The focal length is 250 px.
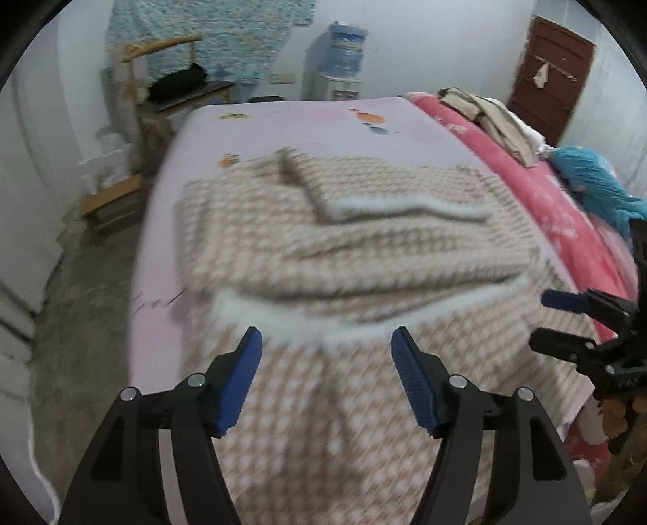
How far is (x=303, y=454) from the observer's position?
119 millimetres

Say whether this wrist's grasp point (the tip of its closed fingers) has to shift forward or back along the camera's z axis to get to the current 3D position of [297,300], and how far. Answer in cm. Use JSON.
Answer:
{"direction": "forward", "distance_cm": 4.4}

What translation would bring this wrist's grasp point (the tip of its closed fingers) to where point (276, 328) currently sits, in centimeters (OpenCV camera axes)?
(-3.1, 0.4, 3.1)

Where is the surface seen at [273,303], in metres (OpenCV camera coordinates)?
(-0.034, 0.023, 0.166)

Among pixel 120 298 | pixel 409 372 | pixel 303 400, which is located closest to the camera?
pixel 409 372

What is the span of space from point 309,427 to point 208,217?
0.575 feet

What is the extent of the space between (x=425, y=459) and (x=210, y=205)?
0.840 ft

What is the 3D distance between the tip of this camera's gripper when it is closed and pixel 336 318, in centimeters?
4.4

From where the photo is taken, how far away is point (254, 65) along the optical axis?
1.113 meters

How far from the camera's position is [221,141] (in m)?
0.342

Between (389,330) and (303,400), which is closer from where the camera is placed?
(303,400)

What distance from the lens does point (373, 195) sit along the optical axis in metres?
0.230

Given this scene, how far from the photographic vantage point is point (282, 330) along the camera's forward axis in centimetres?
16.3

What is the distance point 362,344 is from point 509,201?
0.327m

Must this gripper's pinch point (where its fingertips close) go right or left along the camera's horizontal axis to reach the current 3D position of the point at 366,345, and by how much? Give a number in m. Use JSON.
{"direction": "right", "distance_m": 0.030}

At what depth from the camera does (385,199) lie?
8.94 inches

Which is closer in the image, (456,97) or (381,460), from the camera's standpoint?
(381,460)

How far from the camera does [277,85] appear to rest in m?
1.310

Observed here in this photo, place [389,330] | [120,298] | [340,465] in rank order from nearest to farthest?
[340,465], [389,330], [120,298]

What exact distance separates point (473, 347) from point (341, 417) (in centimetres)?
10.9

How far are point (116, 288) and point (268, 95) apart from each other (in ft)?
4.824

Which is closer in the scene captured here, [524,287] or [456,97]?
[524,287]

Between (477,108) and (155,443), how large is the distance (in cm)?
82.4

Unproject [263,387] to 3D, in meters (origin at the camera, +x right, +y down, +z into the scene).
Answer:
(-0.038, 0.074, 0.142)

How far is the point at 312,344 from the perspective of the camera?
16.3 centimetres

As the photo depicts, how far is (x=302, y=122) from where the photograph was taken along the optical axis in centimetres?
41.6

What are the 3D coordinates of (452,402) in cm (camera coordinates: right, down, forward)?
(4.3, 4.4, 6.6)
